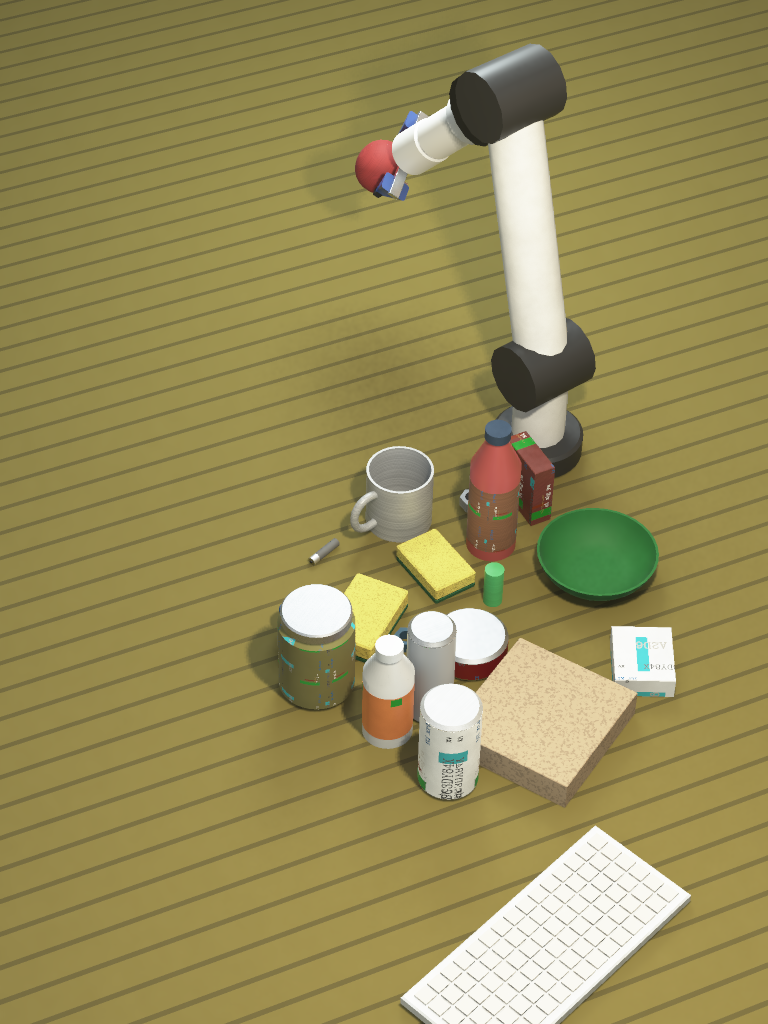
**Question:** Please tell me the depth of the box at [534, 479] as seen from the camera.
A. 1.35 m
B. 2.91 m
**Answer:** B. 2.91 m

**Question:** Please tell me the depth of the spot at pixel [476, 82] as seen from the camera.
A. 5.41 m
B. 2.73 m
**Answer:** B. 2.73 m

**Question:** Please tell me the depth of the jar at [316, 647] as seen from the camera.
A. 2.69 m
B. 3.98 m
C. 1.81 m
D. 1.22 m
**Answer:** A. 2.69 m

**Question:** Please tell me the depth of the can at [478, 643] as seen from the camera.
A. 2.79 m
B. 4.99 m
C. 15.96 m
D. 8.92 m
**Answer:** A. 2.79 m

